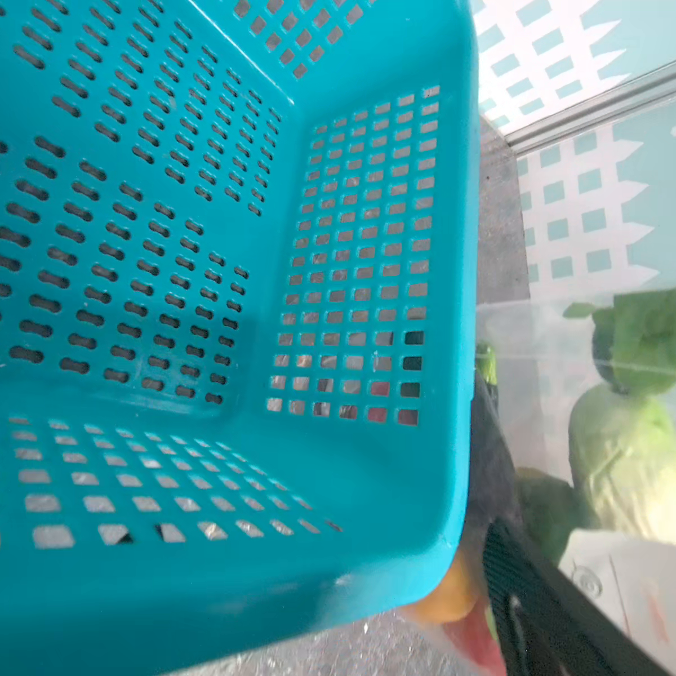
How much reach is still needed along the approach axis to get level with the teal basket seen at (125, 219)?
10.4 cm
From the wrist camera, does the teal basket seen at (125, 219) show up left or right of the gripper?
Left
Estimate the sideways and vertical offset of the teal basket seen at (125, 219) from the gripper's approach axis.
8.2 cm left, 5.3 cm up
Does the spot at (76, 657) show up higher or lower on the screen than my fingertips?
Lower
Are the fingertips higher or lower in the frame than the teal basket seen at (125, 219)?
Lower
